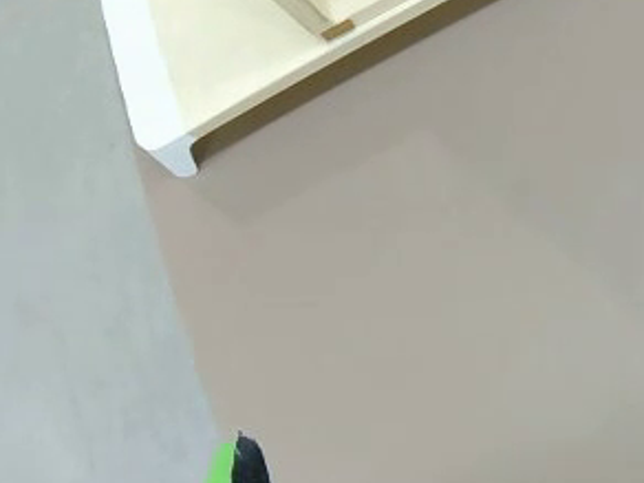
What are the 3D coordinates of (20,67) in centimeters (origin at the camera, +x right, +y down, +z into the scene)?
(-71.9, -40.2, 177.4)

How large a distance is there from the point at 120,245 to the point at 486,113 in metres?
1.19

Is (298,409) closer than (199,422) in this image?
Yes

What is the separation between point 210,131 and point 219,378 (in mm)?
173

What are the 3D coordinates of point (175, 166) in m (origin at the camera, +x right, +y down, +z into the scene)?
(-0.109, -0.055, 0.582)

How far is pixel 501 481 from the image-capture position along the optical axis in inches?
18.61

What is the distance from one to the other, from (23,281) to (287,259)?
129.7 centimetres

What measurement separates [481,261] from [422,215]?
5.1cm

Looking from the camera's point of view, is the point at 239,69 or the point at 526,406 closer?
the point at 526,406

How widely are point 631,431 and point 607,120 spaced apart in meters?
0.19

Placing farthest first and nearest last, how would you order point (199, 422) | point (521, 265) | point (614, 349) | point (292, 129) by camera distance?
point (199, 422)
point (292, 129)
point (521, 265)
point (614, 349)

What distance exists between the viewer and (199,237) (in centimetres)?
58.3

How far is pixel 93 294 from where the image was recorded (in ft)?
5.23

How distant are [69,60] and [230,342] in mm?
1340

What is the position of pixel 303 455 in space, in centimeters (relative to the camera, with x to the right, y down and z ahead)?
(-1.4, 14.4, 52.8)

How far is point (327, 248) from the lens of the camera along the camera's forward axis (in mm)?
542

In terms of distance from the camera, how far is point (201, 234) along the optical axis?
583 mm

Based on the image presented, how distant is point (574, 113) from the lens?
1.591 feet

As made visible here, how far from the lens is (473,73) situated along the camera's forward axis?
515 mm

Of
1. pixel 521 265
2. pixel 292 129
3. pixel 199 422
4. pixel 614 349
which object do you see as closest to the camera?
pixel 614 349

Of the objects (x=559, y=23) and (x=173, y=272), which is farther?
(x=173, y=272)

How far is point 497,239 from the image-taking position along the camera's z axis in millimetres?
494

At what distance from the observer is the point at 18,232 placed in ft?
5.59
